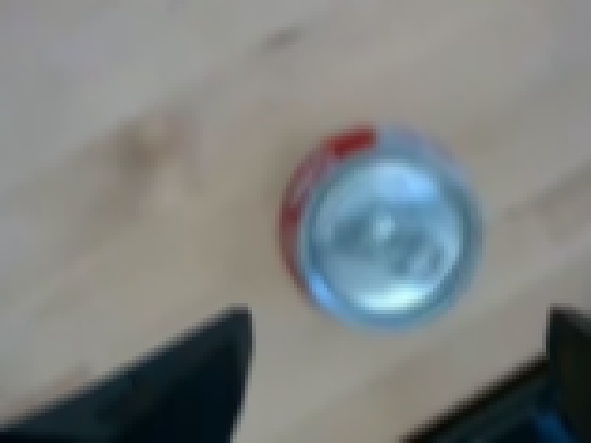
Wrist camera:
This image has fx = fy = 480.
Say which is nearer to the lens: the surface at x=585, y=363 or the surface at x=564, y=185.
The surface at x=585, y=363 is nearer.
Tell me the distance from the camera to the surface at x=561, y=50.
Roughly 0.248 meters.
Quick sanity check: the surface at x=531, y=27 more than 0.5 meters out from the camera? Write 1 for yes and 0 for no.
0
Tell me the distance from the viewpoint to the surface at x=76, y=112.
About 0.246 meters from the camera.
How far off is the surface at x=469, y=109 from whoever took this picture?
0.252 meters, roughly.
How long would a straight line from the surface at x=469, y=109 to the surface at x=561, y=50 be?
I get 0.060 meters.
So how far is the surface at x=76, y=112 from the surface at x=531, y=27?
That's roughly 0.234 meters.
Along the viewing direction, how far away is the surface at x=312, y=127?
0.251 meters.
